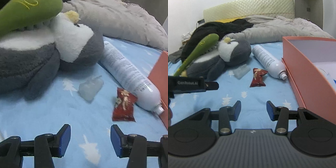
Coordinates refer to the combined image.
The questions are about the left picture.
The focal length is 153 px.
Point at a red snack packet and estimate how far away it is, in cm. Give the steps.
Position in the image: (124, 106)
Opposite edges: (123, 121), (125, 90)
Size in the image = sqrt((125 - 123)^2 + (121 - 90)^2) = 31 px
Physical size: about 6.4 cm
Distance from the camera = focal length * physical size / size in the image = 153 * 6.4 / 31 = 31.6 cm
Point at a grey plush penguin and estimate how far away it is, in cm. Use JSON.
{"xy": [26, 60], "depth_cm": 20.9}
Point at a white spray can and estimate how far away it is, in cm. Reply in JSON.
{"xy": [129, 74], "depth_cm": 33.8}
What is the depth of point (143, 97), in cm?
31.1
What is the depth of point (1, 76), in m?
0.187
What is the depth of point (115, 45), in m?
0.528
